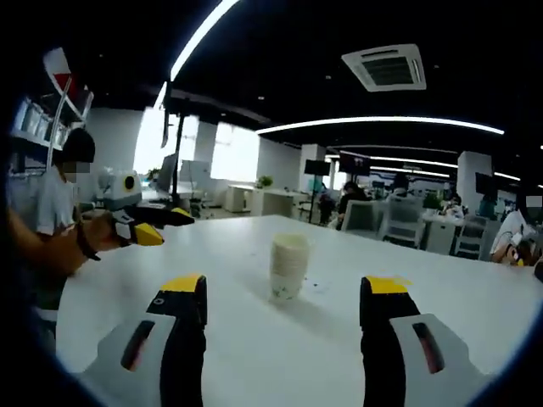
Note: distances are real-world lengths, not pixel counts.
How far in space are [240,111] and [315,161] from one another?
91.60 inches

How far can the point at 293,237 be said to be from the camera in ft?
1.12

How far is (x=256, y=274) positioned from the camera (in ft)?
1.48

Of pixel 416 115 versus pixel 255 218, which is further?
pixel 416 115

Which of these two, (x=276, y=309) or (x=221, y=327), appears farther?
(x=276, y=309)

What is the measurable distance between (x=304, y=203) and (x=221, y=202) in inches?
97.85

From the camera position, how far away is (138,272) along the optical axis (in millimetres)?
320

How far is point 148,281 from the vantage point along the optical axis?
30.2 cm

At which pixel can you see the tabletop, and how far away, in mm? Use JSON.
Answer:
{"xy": [254, 339], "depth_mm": 226}

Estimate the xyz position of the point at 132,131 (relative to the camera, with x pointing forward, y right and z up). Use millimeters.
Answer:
(3281, -3825, 1754)

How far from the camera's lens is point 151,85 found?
99.44 inches

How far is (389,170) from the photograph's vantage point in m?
5.54

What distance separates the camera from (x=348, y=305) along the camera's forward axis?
1.088 feet

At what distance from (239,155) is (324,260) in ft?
18.11

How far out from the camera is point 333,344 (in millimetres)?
218

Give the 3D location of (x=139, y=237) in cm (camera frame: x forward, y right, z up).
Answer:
(18.9, -19.3, -5.4)

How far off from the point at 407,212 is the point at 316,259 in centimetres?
190.4

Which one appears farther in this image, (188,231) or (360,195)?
(360,195)
